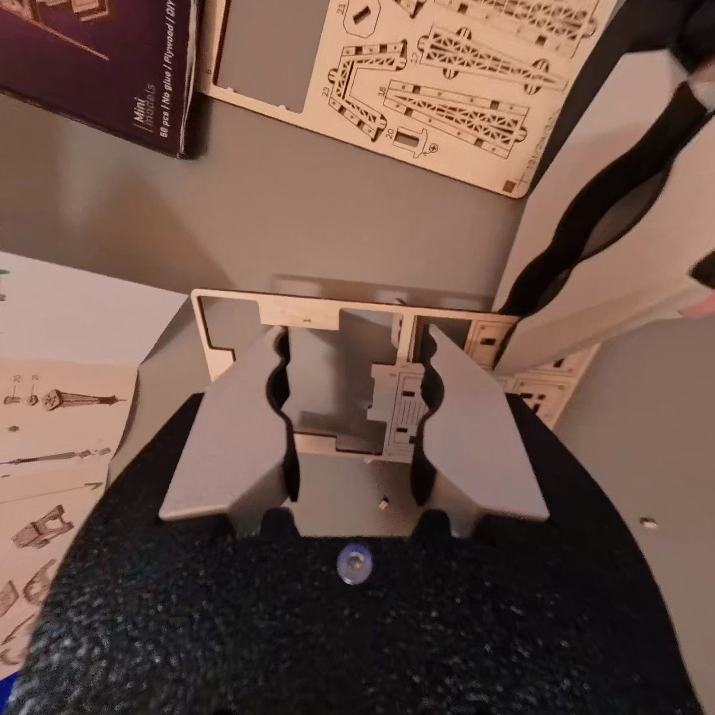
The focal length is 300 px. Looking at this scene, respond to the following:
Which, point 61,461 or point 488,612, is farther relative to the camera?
point 61,461

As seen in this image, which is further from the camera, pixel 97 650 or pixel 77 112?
pixel 77 112

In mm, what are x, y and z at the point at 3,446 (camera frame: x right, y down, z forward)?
(-197, 50, 168)

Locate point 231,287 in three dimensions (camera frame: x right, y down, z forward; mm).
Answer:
(-72, -40, 171)

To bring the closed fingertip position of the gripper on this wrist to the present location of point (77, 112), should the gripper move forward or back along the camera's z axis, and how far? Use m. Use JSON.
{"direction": "back", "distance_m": 0.030}

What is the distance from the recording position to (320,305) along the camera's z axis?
122 mm

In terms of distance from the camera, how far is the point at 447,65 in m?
0.13

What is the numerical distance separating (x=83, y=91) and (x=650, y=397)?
0.928 feet

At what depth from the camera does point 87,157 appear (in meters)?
0.17

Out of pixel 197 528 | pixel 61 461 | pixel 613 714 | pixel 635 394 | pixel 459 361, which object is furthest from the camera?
pixel 61 461

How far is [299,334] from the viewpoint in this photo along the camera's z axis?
6.69 inches

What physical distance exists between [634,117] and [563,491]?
10.6 centimetres

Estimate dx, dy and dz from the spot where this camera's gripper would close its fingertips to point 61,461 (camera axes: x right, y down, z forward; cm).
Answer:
(-18.9, 8.1, 3.9)

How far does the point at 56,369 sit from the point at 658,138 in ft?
0.90

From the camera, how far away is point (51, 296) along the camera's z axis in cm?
12.5

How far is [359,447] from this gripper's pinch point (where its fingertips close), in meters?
0.07

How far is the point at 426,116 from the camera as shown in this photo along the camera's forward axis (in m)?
0.13

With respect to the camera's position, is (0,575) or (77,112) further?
(0,575)

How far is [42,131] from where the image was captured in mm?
168

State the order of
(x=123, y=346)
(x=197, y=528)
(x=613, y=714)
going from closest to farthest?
(x=613, y=714), (x=197, y=528), (x=123, y=346)

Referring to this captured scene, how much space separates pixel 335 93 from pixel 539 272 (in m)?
0.12

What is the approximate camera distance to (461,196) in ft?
0.46

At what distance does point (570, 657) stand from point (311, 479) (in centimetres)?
16.6

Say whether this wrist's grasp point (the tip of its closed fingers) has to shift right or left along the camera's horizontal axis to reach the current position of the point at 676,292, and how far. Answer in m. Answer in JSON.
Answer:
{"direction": "right", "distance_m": 0.079}

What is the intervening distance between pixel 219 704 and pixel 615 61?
0.567 feet

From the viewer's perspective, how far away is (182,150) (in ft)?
0.47

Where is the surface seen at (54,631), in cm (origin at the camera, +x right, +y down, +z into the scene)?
(-4.6, 4.2, 4.5)
